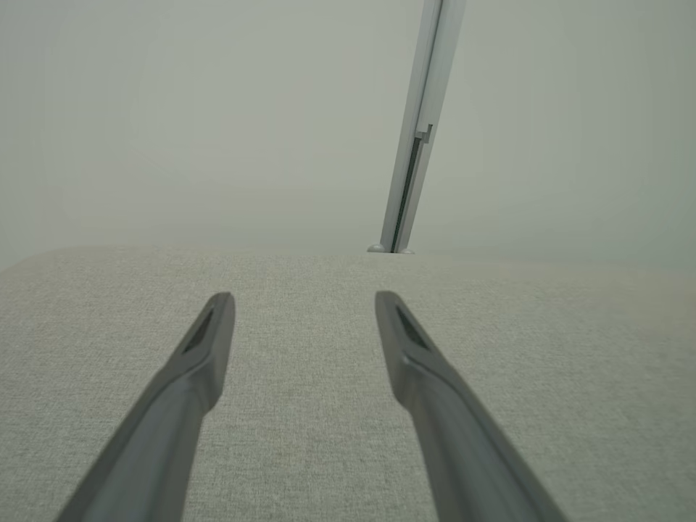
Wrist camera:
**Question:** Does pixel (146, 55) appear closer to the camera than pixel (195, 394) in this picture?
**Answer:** No

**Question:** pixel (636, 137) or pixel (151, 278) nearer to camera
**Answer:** pixel (151, 278)

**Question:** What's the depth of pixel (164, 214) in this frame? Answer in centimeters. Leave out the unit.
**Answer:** 74.3

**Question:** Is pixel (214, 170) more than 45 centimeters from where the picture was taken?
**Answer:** Yes

